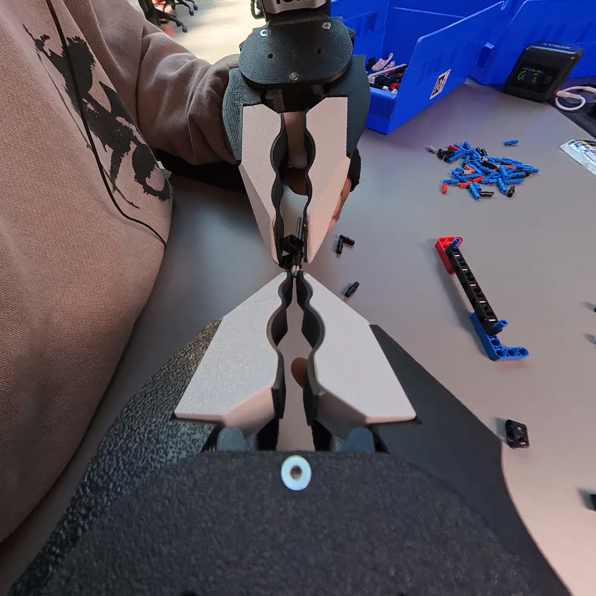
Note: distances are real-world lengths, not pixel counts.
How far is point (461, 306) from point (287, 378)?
0.155 m

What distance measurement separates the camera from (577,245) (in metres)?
0.241

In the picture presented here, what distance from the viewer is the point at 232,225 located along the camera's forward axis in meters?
0.269

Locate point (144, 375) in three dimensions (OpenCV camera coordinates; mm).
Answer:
(-112, 56, 182)

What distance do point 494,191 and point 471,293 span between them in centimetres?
17.7

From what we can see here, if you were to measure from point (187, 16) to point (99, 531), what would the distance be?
5.744 meters

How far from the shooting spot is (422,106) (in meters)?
0.388

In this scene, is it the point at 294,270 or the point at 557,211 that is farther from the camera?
the point at 557,211

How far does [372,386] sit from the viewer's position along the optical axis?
2.80 inches

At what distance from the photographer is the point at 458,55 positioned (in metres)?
0.366

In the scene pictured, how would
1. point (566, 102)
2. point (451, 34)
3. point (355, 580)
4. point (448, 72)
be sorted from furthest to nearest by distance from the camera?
point (566, 102) > point (448, 72) > point (451, 34) > point (355, 580)

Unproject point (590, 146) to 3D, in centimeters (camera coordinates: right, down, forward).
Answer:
(37.6, -19.5, 32.1)

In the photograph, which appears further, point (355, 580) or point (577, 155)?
point (577, 155)

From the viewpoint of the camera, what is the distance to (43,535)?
0.135 m

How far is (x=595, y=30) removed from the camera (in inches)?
15.84

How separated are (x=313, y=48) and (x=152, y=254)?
19.0 cm

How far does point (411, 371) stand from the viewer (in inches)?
2.98

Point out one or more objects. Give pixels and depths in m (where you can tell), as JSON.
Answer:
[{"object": "connector", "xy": [291, 244], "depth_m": 0.146}, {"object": "thin pin", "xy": [294, 269]}, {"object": "table", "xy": [474, 290], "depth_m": 0.199}]
